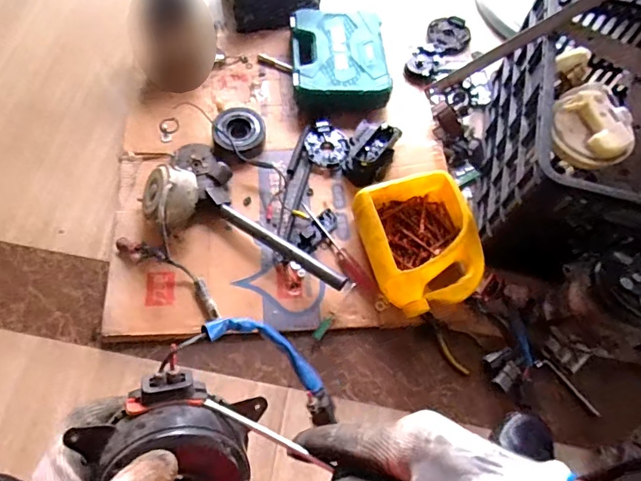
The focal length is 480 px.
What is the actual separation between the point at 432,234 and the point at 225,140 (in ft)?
1.403

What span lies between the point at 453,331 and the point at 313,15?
724 millimetres

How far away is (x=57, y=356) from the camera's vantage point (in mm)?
762

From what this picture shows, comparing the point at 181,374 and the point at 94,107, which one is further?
the point at 94,107

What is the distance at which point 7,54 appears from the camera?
1071 mm

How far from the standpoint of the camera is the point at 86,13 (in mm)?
1147

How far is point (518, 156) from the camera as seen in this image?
2.561ft

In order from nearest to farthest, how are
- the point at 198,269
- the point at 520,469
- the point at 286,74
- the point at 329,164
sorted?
the point at 520,469, the point at 198,269, the point at 329,164, the point at 286,74

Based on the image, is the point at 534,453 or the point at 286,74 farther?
the point at 286,74

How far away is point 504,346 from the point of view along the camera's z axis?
2.718ft

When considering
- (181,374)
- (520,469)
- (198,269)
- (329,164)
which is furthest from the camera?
(329,164)

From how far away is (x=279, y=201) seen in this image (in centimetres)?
90.4

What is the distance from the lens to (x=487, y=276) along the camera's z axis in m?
0.851

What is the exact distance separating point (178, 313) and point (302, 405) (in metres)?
0.255

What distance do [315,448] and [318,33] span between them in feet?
2.988

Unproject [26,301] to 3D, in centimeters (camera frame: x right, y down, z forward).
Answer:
(-50.9, 10.6, 80.0)

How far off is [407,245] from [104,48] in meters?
0.826

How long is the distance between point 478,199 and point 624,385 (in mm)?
402

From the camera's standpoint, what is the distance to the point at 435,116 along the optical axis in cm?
99.4

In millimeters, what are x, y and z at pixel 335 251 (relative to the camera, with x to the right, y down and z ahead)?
(26, 21, 862)

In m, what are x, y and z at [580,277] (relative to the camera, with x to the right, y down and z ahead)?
(0.386, 0.055, 0.741)

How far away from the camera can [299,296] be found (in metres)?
0.826

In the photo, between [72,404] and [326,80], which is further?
[326,80]
